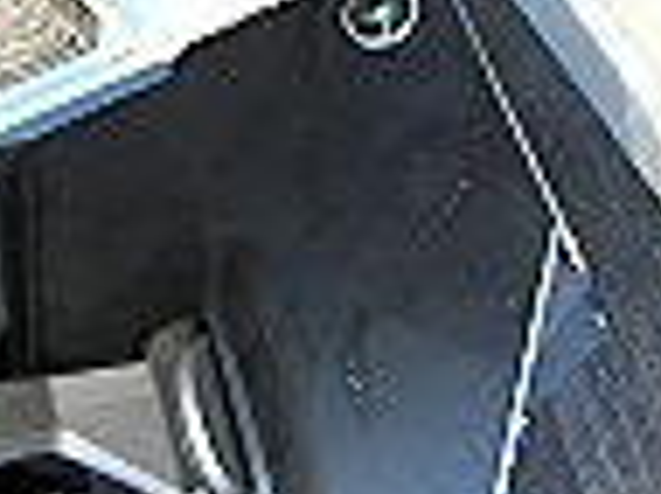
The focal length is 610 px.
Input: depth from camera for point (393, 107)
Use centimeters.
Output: 45.5
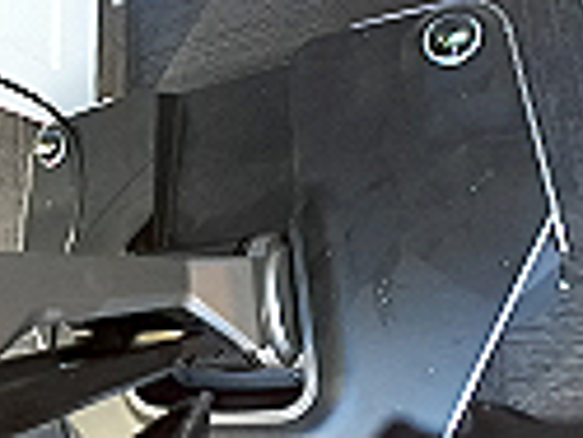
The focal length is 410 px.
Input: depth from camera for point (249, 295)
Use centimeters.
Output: 32.6
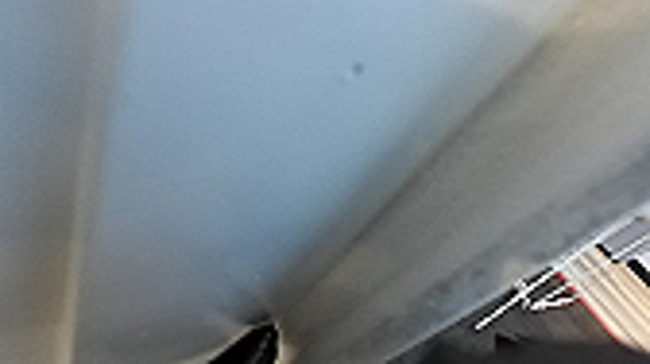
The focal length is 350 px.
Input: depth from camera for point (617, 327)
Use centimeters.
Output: 216.0
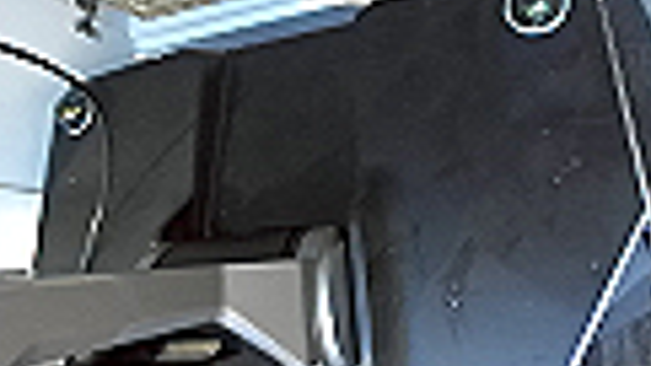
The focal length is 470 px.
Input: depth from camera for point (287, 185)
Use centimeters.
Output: 50.5
